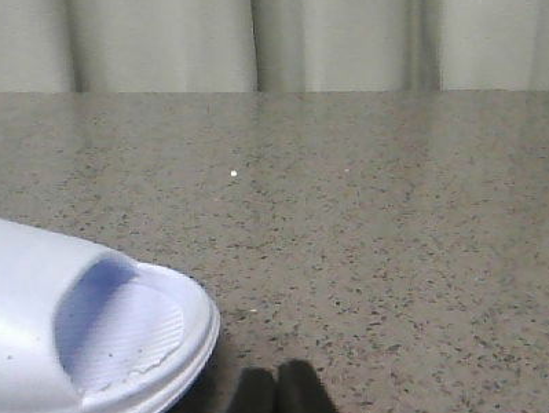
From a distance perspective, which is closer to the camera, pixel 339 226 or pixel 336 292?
pixel 336 292

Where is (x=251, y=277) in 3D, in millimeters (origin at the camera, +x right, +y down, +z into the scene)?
(-11, 33, 314)

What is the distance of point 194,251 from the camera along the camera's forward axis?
0.339 metres

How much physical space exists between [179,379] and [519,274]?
0.178 metres

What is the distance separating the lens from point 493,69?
1.952 ft

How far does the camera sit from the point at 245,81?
61.2cm

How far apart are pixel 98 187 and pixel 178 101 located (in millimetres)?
200

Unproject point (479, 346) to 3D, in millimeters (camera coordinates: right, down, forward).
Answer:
(80, 55, 262)

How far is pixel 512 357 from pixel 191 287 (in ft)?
0.410

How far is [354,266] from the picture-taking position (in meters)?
0.322

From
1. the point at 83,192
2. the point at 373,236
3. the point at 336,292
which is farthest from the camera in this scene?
the point at 83,192

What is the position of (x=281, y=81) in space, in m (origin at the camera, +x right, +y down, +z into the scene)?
(0.006, -0.113, 0.618)

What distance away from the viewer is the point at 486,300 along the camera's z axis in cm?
29.2

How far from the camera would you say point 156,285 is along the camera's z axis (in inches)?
10.49

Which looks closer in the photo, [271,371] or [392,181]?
[271,371]

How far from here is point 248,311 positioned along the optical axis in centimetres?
28.7

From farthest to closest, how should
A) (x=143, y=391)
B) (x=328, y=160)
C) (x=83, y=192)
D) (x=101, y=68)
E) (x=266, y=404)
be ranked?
(x=101, y=68), (x=328, y=160), (x=83, y=192), (x=143, y=391), (x=266, y=404)

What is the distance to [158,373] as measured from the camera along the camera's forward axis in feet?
0.684

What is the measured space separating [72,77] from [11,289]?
44.3cm

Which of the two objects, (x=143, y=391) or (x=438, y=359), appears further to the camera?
(x=438, y=359)

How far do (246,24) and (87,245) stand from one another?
38.2 cm

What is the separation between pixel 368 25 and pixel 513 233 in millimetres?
293

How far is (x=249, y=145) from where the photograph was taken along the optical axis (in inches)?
19.17
